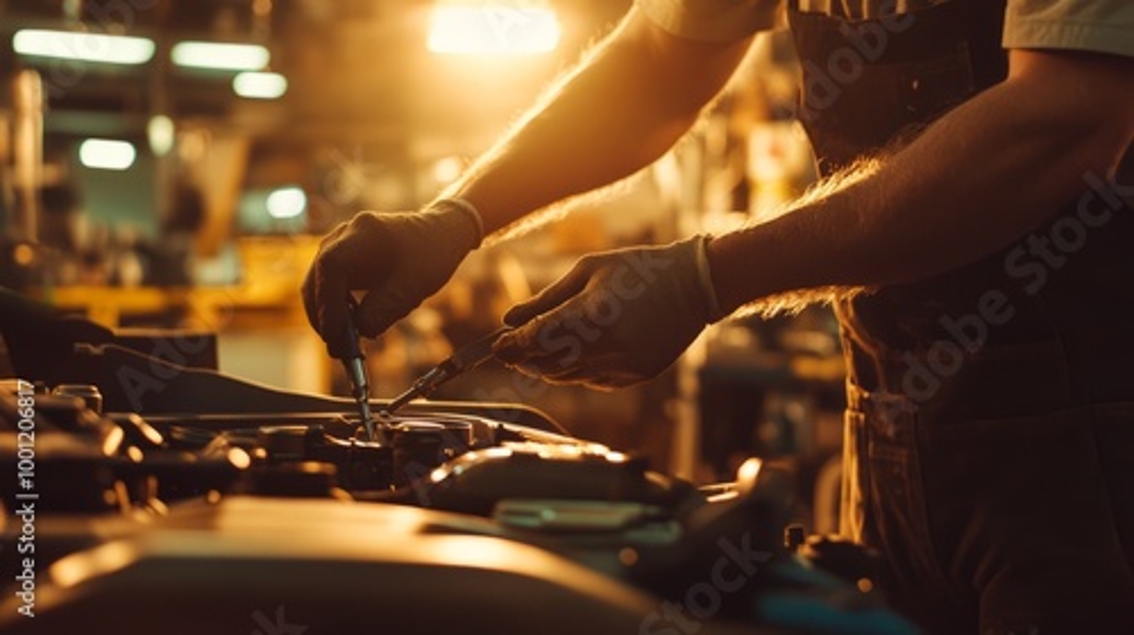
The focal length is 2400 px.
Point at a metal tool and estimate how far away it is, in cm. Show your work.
Pixel: (359, 373)
Opposite edges: (348, 298), (373, 441)
Size in the image = √((373 - 348)² + (441 - 298)²) = 145 px
Physical size ≈ 11.5 cm
Depth = focal length · physical size / size in the image = 2400 · 11.5 / 145 = 190.3 cm
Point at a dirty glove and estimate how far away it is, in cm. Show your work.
Pixel: (613, 316)
Opposite edges: (502, 359), (711, 280)
Size in the image = √((711 - 502)² + (359 - 280)²) = 223 px
Physical size ≈ 17.0 cm
Depth = focal length · physical size / size in the image = 2400 · 17.0 / 223 = 183.0 cm
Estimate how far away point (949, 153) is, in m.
1.824
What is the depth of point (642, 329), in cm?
183.7
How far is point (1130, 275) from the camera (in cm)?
199.5
